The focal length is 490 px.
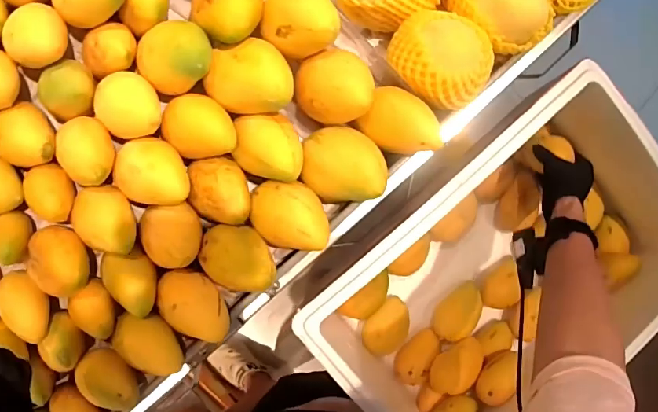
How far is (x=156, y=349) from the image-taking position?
0.453m

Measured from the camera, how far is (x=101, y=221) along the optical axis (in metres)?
0.420

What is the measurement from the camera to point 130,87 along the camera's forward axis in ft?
1.341

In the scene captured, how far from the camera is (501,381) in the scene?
679mm

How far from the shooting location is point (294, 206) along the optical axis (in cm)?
43.4

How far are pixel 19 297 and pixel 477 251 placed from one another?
0.695 metres

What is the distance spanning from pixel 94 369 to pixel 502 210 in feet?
2.132

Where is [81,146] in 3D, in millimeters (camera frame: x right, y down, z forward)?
(-221, -59, 397)

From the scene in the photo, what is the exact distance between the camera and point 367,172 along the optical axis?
1.403ft

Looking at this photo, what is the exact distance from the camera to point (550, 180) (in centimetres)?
62.5

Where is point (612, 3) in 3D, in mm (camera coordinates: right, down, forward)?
(940, -687, 1307)

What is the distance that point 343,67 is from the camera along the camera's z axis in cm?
40.7

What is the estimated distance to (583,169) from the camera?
63.8 centimetres

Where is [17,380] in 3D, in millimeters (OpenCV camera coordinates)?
(-263, 142, 330)

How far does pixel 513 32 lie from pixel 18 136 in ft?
1.576
